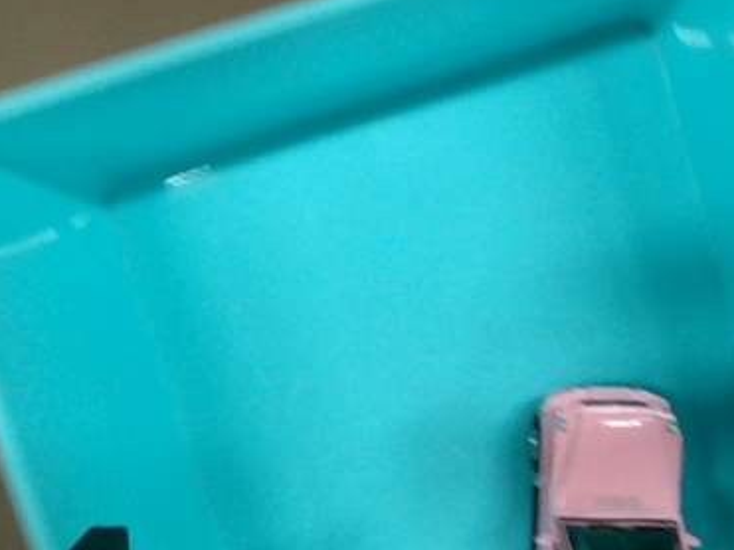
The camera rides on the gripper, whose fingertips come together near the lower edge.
gripper advance needed to reach the turquoise bin near <274, 268> (mm): 136
the turquoise bin near <274, 268> offset left or right of the fingertips (mm; use signs: + is right): -41
Gripper-view vertical move to the turquoise bin near <274, 268>: up
